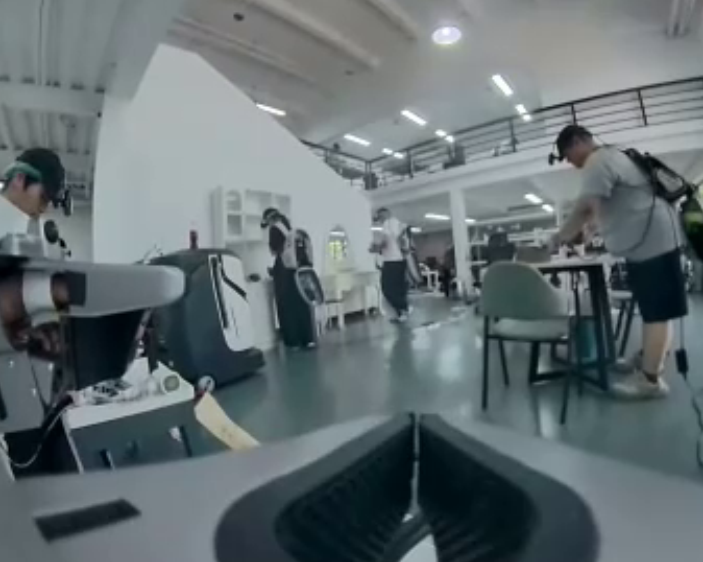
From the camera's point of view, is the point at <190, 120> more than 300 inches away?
no
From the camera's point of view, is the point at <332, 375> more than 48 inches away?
yes
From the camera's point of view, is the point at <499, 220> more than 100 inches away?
yes
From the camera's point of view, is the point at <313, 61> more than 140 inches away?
yes
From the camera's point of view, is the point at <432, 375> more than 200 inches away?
no
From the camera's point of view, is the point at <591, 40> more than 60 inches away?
yes
